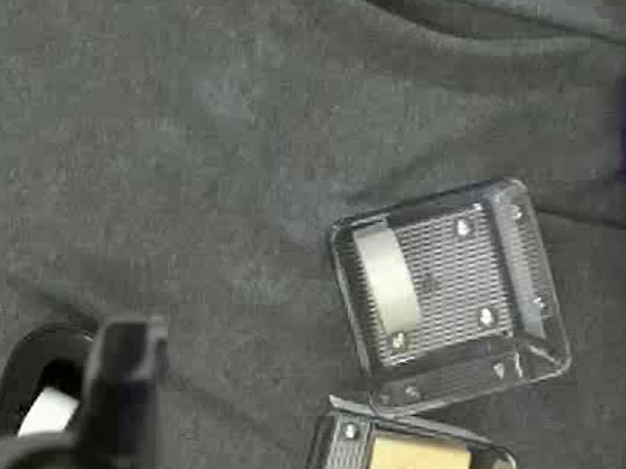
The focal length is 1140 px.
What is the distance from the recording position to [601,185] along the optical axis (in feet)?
2.025

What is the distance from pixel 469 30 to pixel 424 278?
5.33 inches

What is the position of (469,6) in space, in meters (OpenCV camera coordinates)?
(0.083, -0.121, 0.612)

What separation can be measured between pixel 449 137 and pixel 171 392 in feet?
0.685

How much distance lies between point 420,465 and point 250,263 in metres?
0.142

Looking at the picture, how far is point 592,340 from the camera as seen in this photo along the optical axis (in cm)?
62.7

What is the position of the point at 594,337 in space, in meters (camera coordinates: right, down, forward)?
(0.153, 0.057, 0.627)

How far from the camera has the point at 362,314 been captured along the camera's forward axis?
623 mm

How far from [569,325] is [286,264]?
157 millimetres

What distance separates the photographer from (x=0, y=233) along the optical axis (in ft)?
2.065

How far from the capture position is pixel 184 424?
638 millimetres

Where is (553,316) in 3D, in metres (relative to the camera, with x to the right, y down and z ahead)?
(0.127, 0.043, 0.607)

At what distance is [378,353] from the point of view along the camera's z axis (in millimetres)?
620

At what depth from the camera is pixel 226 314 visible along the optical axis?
0.631m

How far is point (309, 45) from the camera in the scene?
0.619m

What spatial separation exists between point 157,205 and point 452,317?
0.172 meters

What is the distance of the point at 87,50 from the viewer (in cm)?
62.3

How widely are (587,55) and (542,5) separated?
0.036 metres
